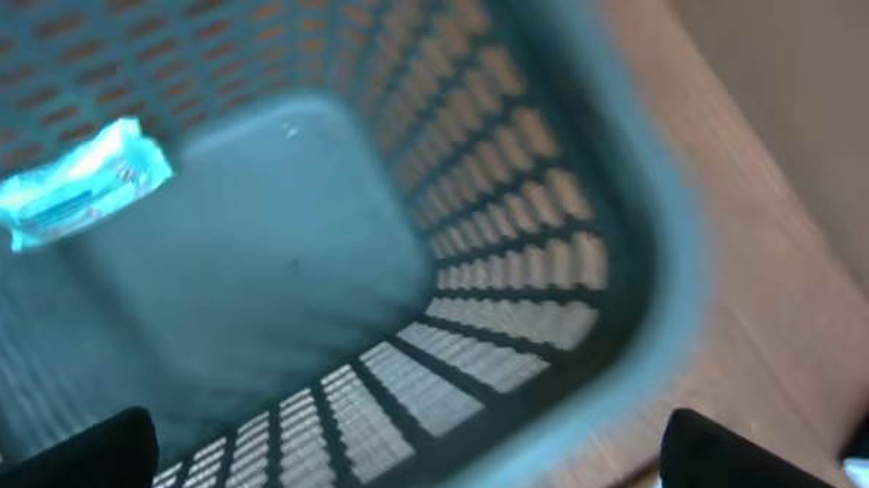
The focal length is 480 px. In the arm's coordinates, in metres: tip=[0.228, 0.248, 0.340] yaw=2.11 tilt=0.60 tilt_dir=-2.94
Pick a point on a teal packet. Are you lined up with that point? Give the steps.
Teal packet: pixel (61, 185)
Where the gripper would land if it went straight down: (315, 344)
Error right in the image: about -0.180 m
Error up in the image: about 0.111 m
Image right, in the arm's axes = (cos(yaw), sin(yaw)) = (cos(2.11), sin(2.11)) = (-0.513, 0.858)
Image up, in the arm's axes = (-sin(yaw), cos(yaw)) = (-0.858, -0.513)
Move = error right * image right + error up * image up = -0.180 * (-0.513, 0.858) + 0.111 * (-0.858, -0.513) = (-0.003, -0.211) m
New position = tip + move = (0.228, 0.248) + (-0.003, -0.211) = (0.225, 0.037) m
Length of the move = sqrt((-0.003)^2 + (-0.211)^2) = 0.211 m
Lined up (within 0.02 m)? 0.211 >= 0.02, so no
